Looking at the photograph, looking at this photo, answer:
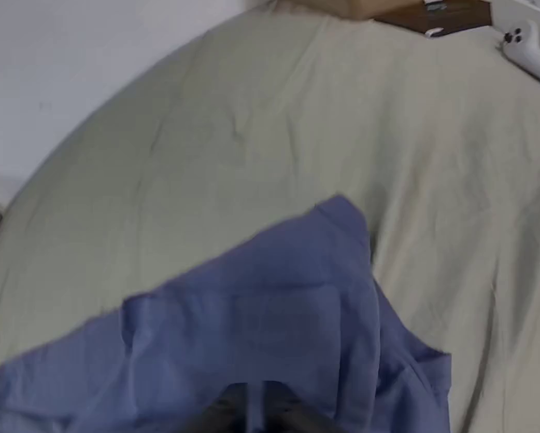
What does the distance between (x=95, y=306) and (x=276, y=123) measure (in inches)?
11.33

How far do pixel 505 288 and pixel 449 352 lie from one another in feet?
0.177

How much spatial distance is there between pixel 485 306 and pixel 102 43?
120.7 cm

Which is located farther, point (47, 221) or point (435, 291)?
point (47, 221)

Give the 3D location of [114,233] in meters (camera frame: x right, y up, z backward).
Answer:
(-0.195, -0.017, -0.336)

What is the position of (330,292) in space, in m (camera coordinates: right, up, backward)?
(0.039, -0.047, -0.180)

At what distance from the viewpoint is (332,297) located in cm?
17.8

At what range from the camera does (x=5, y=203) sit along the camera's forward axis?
3.491ft

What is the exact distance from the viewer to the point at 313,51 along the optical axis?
41.5 centimetres

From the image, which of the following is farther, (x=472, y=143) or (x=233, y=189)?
(x=233, y=189)

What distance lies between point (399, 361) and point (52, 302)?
0.420 m

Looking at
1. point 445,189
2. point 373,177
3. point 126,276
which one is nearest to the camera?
point 445,189

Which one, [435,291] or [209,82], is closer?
[435,291]

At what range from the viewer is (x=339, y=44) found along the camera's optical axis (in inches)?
15.82

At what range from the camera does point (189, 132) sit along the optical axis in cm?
40.4

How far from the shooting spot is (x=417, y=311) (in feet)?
0.511

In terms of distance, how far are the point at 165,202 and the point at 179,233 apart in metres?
0.062

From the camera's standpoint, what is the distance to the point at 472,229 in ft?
0.556

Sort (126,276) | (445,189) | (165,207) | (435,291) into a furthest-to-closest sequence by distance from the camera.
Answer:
(165,207) > (126,276) > (445,189) > (435,291)

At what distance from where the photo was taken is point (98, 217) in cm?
38.6

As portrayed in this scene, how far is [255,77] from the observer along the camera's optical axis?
16.90 inches

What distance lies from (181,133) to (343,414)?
1.330 feet

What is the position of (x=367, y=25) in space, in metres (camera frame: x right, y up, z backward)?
(0.165, 0.328, -0.423)
